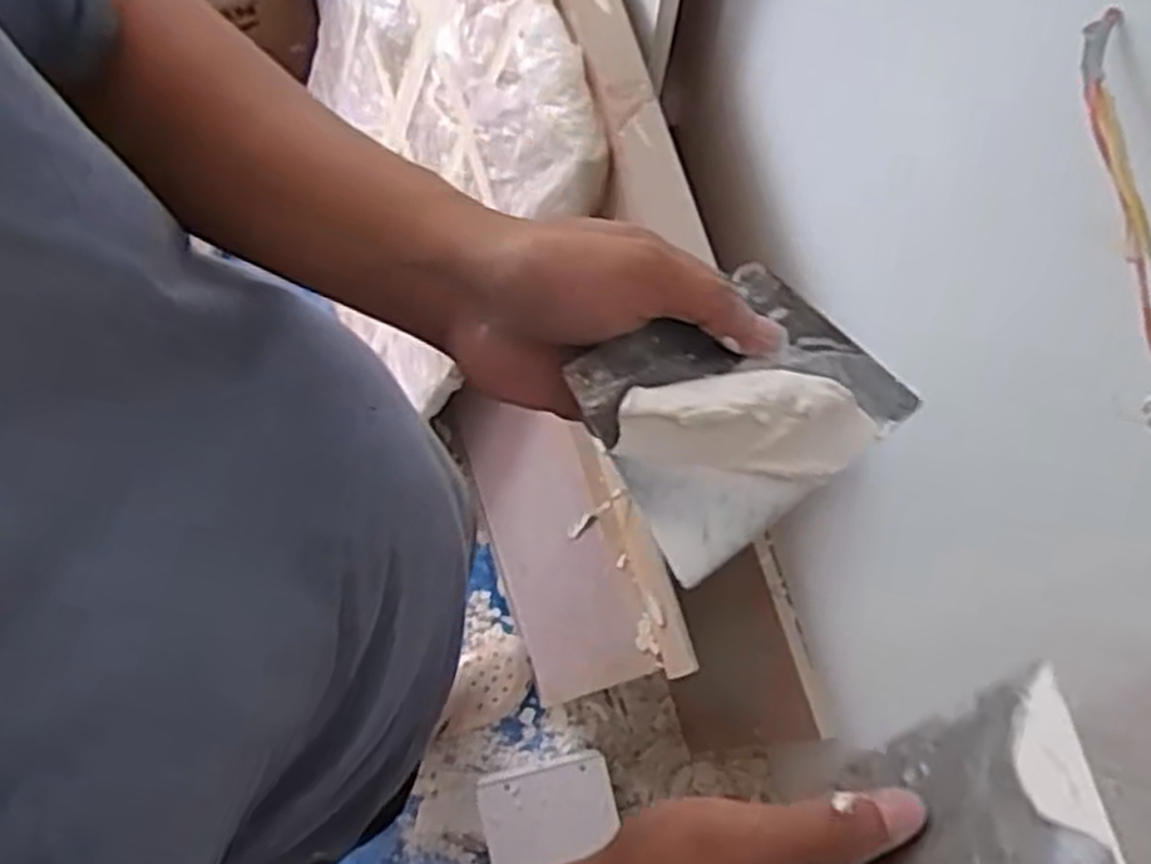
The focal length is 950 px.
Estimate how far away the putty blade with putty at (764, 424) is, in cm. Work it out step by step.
Edges: (660, 548), (918, 396)
Physical size ≈ 11.8 cm
Size in the image = sqrt((918 - 660)^2 + (548 - 396)^2) = 299 px
Distance = focal length * physical size / size in the image = 950 * 11.8 / 299 = 37.5 cm
